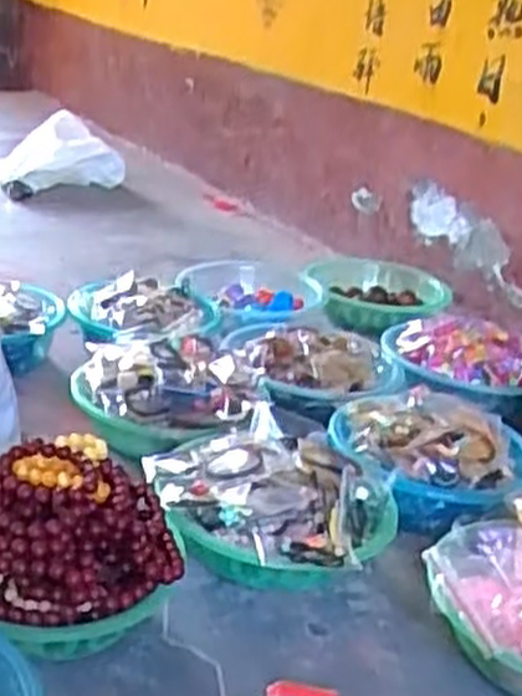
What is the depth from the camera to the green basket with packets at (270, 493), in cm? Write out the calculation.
Edges: (187, 549), (360, 466)
Real span across the line of sight: about 19.4 cm
Apparent span = sqrt((360 - 187)^2 + (549 - 466)^2) = 192 px
Focal length: about 970 px
Distance = focal length * real span / apparent span = 970 * 19.4 / 192 = 98.0 cm
